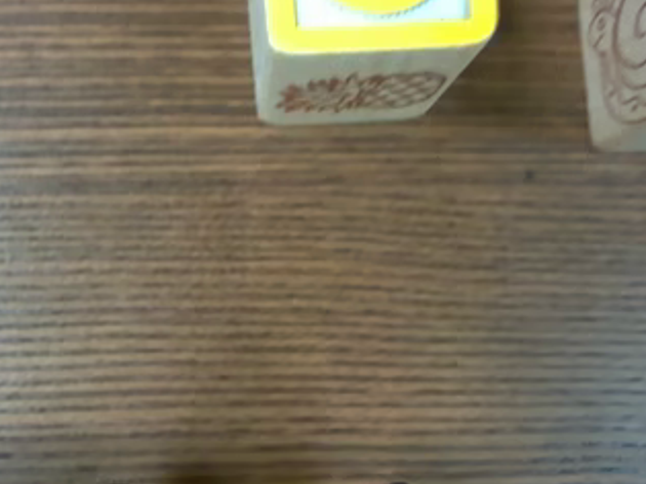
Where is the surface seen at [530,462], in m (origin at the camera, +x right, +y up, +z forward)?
(0.035, -0.037, 0.113)

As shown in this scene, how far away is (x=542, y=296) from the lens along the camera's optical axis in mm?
117

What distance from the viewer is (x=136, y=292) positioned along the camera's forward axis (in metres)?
0.108

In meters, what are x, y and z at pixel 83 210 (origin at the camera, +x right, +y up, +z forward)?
(-0.040, 0.005, 0.108)

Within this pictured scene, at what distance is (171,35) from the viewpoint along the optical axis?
0.374 ft

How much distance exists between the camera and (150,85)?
113 millimetres

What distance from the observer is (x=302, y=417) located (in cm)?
10.9

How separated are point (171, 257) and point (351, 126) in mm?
38

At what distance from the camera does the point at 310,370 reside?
0.110 meters

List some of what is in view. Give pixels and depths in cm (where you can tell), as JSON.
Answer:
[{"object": "snail", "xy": [644, 50], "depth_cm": 10.6}, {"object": "yellow ring", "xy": [368, 15]}]

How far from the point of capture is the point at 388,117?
115 mm

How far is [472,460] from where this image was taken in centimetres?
11.2

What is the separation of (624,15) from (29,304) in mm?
105

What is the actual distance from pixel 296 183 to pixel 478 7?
0.132 feet
